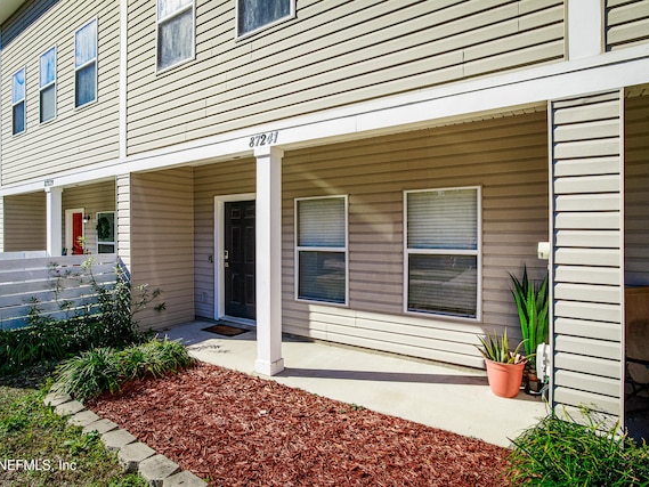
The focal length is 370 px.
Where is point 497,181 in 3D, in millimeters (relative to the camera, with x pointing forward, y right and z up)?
(4018, 1854, 660)

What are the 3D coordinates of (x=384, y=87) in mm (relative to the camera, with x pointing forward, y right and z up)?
(3471, 561, 1456)

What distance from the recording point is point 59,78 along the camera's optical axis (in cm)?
721

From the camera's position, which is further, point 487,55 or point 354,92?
point 354,92

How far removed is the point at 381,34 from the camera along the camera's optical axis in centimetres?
352

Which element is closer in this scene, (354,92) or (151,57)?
(354,92)

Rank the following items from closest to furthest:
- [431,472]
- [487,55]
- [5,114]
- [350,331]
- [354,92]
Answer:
[431,472], [487,55], [354,92], [350,331], [5,114]

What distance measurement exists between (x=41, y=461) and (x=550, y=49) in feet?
15.4

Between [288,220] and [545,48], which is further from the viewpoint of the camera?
[288,220]

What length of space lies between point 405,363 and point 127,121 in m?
5.54

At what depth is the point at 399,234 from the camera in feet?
15.3

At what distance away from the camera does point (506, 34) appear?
2922 millimetres

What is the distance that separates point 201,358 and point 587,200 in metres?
4.33

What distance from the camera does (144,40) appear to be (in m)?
5.70

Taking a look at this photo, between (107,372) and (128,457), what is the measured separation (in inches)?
58.9

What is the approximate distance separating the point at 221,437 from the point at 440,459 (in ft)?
5.28

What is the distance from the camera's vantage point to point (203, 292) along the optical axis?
659 centimetres

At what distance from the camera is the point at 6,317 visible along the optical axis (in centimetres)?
482

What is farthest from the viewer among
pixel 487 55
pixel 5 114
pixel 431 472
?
pixel 5 114

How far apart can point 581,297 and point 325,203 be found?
3380 mm

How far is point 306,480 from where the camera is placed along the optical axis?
2340mm

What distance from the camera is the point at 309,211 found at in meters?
5.48

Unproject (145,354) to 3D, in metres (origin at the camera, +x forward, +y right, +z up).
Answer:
(4.22, -2.06, -1.27)
